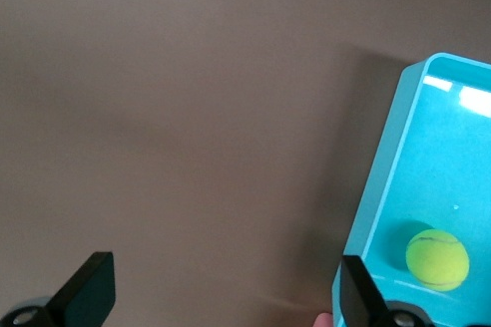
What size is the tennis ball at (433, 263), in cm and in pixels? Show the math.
True size ≈ 6.2 cm
Edge pixels: (418, 280), (457, 240)
Size in pixels = √((457 − 418)² + (280 − 240)²) = 56 px
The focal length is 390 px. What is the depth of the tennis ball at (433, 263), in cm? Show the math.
Distance = focal length × true size / size in pixels = 390 × 6.2 / 56 = 43.2 cm
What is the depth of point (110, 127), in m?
0.481
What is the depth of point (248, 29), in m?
0.453
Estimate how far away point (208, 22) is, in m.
0.455
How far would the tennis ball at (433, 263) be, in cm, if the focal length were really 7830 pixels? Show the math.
Distance = focal length × true size / size in pixels = 7830 × 6.2 / 56 = 866.9 cm
